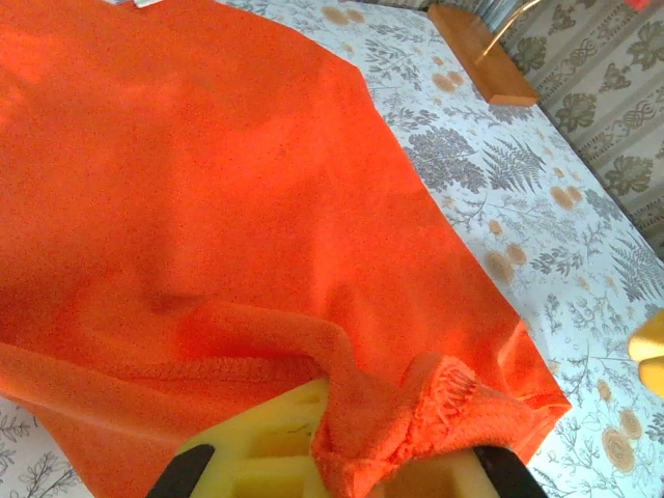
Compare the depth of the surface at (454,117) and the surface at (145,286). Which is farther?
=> the surface at (454,117)
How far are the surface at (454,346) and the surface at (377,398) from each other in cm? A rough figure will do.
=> 28 centimeters
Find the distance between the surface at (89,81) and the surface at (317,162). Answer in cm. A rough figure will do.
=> 19 centimeters
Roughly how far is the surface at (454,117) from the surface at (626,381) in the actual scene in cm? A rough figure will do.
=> 38 centimeters
